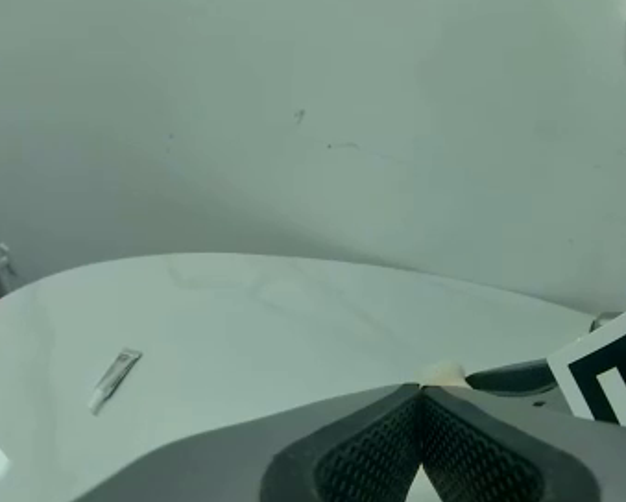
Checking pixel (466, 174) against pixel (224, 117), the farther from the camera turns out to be pixel (224, 117).
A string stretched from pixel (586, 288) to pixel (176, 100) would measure 85.4cm.
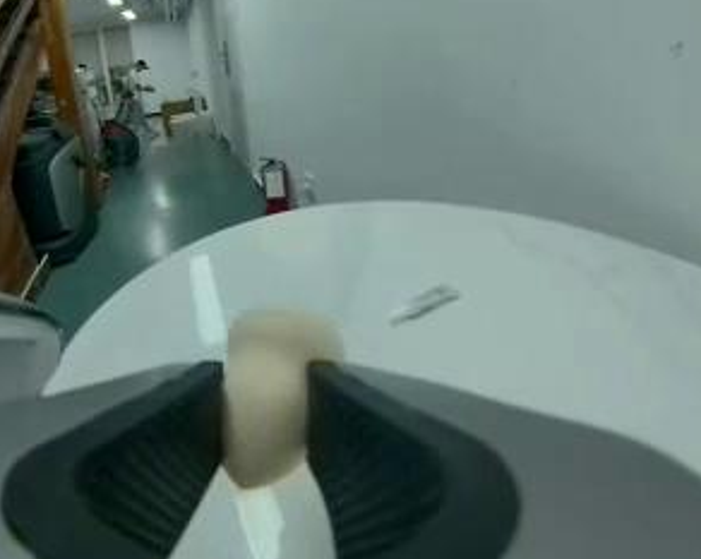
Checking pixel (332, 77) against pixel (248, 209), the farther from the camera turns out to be pixel (248, 209).
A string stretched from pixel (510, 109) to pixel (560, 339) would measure 41.1cm.
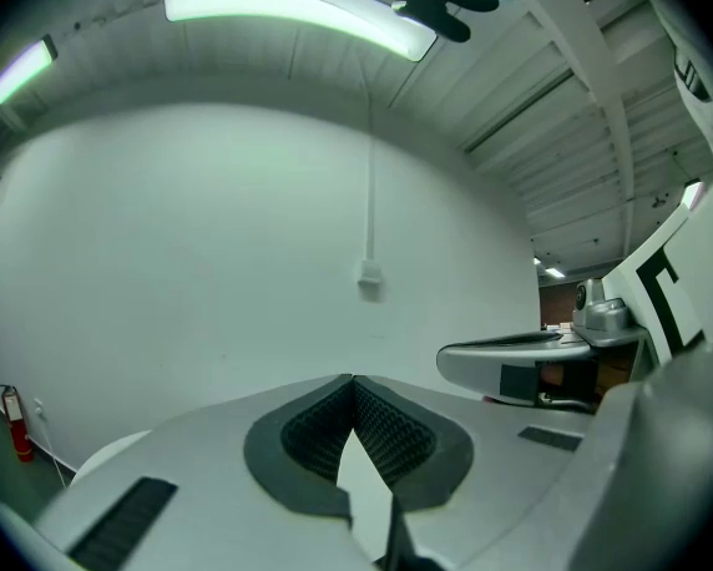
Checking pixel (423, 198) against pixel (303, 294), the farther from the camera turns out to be pixel (423, 198).
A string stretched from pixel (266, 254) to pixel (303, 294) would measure 20.6cm.
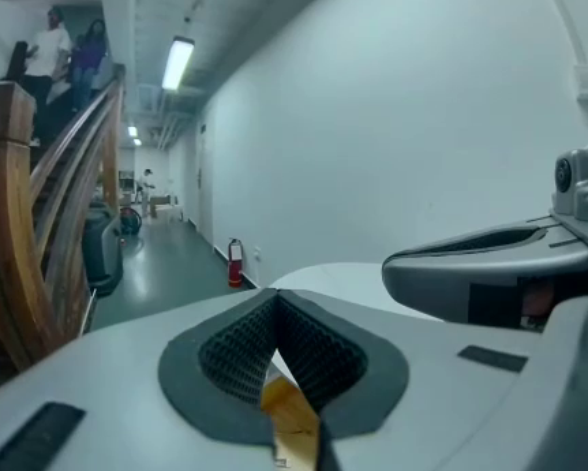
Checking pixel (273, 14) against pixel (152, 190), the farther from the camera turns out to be pixel (152, 190).
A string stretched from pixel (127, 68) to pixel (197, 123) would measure 147.9cm.
